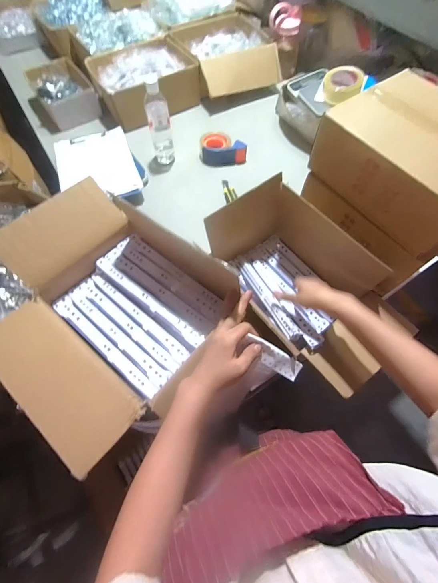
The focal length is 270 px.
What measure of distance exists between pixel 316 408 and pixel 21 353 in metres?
1.297

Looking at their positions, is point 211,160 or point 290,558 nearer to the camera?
point 290,558

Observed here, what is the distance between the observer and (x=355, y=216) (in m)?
0.595

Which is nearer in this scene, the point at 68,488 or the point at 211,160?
the point at 211,160

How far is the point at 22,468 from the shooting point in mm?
1093

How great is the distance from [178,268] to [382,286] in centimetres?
46.0

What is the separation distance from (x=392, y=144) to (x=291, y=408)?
1.242 m

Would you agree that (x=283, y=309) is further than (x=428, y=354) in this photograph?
Yes

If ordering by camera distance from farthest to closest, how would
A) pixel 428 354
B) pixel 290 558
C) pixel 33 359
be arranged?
pixel 33 359
pixel 428 354
pixel 290 558

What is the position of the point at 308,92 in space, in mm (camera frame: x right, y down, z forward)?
(293, -650, 889)

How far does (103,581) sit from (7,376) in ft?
1.044

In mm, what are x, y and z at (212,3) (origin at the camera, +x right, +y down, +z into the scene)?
(-26, -1150, 1088)

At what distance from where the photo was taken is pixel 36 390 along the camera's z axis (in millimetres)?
440

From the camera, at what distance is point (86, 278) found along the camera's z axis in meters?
0.599

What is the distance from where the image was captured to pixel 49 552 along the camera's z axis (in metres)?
1.082

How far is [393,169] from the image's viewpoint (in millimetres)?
475

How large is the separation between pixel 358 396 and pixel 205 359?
3.585 ft

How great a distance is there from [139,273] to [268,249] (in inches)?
15.87

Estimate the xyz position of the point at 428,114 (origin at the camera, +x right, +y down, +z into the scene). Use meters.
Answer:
(0.383, -0.324, 0.499)

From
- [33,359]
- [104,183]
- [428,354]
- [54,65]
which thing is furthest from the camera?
[54,65]

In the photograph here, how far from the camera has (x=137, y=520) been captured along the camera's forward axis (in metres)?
0.334

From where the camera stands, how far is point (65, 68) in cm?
100.5

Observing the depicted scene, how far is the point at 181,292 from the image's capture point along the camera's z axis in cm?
56.2
